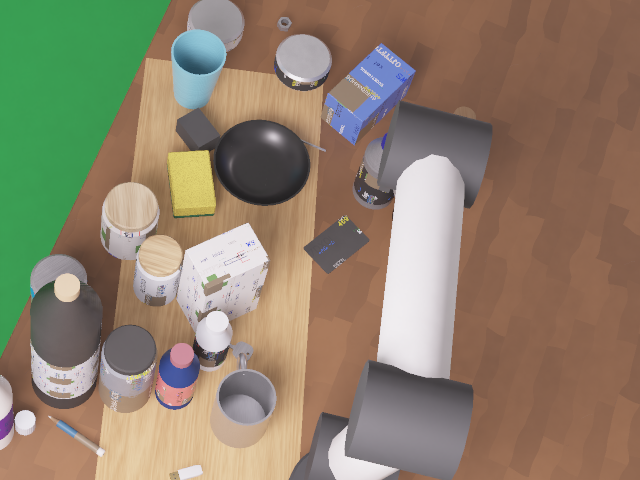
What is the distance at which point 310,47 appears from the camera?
2.429 m

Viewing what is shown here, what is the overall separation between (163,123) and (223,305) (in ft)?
1.112

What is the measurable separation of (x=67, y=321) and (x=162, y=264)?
0.245m

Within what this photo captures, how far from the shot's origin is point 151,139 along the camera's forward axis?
235.9 cm

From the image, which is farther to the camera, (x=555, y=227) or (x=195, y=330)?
(x=555, y=227)

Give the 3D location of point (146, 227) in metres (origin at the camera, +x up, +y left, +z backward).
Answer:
(0.017, 0.236, -2.194)

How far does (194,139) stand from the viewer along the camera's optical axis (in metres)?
2.331

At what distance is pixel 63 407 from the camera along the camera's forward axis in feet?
7.072

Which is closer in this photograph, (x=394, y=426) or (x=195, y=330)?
(x=394, y=426)

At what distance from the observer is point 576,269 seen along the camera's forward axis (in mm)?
2375

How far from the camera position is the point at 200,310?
2165 millimetres

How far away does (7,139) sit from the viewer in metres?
3.368

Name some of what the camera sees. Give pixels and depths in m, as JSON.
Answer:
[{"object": "card", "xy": [336, 244], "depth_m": 2.330}]

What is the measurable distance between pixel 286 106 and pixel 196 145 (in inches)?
6.63

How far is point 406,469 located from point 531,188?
3.016ft

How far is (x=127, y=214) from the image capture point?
2.187 meters

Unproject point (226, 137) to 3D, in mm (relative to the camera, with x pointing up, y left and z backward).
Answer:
(150, 136, -2352)

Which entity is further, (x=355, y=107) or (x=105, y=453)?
(x=355, y=107)
